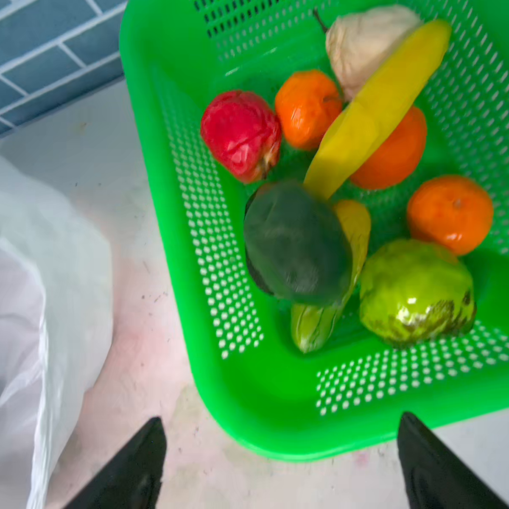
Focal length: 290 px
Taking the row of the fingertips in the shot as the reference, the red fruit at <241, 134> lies above it.
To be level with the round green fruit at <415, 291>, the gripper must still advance 3.8 inches.
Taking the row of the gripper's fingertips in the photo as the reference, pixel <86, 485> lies below it.
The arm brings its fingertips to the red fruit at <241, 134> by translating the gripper 1.0 inches to the left, 2.8 inches up and 7.8 inches forward.
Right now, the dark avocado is 3.6 inches from the gripper tips.
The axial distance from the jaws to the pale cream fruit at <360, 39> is 8.5 inches.
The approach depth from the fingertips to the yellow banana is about 6.1 inches.
